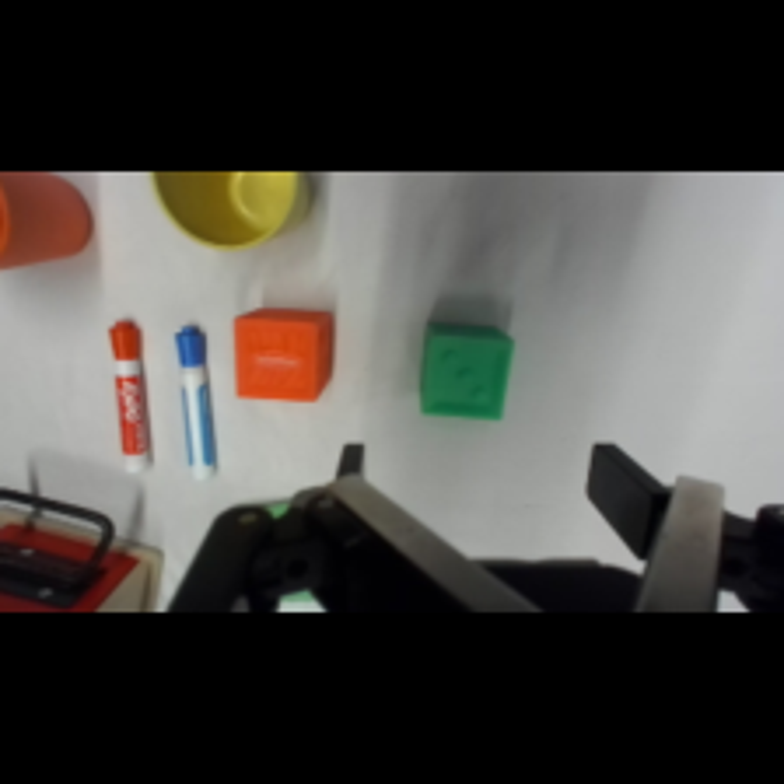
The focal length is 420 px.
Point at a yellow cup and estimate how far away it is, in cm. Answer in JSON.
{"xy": [225, 211], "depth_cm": 28.3}
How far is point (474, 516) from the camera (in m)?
0.363
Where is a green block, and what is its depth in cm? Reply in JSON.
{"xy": [467, 369], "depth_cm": 27.4}
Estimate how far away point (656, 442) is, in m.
0.338
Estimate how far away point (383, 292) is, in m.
0.313
